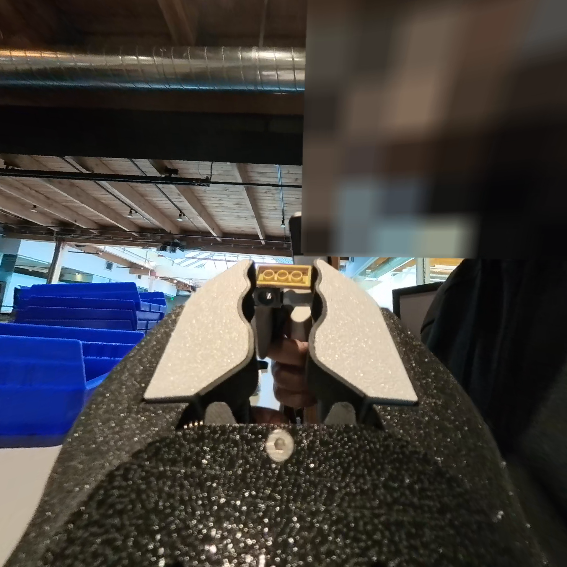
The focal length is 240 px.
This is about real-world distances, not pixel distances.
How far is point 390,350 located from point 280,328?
0.460 feet

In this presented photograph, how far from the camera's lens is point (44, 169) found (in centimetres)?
416.4

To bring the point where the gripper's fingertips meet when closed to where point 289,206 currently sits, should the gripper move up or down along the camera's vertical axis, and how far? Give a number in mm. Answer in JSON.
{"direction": "up", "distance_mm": 1609}

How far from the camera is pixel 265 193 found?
15.119 ft

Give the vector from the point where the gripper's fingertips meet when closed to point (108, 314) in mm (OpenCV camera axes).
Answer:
(-451, 90, 472)

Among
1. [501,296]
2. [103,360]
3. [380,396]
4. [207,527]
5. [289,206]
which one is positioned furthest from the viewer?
[289,206]

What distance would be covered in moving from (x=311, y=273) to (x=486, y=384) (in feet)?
0.61

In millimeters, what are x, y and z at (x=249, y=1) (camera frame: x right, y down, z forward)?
(-253, -2127, 1793)

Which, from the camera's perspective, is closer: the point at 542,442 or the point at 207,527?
the point at 207,527

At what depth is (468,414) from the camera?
0.06m

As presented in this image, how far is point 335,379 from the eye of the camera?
0.218 ft

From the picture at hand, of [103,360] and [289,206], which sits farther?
[289,206]

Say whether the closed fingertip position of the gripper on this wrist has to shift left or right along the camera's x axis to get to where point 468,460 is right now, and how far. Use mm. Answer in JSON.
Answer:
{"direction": "right", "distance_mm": 40}

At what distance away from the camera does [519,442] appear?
0.15m

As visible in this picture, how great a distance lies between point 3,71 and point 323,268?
317.6 cm

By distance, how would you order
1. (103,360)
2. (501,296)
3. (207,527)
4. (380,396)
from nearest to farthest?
(207,527), (380,396), (501,296), (103,360)

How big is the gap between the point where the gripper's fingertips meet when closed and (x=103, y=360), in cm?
46.9

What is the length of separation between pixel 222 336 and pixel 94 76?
8.804 ft

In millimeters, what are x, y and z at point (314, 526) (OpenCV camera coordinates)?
(5, 40, 39)

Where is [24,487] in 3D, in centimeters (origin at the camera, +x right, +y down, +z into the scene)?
(-19.8, 15.6, 18.2)

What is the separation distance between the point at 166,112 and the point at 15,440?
2.82m

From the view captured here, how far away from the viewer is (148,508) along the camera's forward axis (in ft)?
0.13

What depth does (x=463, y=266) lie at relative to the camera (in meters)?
0.30

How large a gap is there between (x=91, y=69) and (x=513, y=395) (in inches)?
108.64

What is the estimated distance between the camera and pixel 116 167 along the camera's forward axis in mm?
4073

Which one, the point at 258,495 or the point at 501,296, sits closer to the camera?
the point at 258,495

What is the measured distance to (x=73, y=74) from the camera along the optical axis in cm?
177.2
